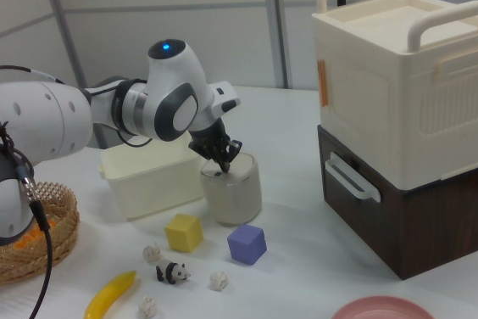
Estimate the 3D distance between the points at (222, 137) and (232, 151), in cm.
4.2
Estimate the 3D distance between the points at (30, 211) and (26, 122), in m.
0.12
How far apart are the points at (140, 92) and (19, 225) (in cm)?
39.1
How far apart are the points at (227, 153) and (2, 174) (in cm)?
62.3
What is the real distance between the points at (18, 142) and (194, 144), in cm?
53.1
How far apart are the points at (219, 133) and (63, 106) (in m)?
0.42
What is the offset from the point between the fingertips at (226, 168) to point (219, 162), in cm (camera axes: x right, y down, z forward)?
-1.3, -1.2, -3.2
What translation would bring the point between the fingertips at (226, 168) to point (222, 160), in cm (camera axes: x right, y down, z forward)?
-0.5, -1.4, -4.8
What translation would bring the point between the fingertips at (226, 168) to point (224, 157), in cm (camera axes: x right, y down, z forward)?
-0.2, -2.2, -4.8
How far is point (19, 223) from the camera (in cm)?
60.0
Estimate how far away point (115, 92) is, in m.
0.93
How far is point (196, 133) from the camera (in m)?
1.06
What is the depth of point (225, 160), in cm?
116.8
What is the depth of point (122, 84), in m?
0.94
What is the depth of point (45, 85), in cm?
70.2
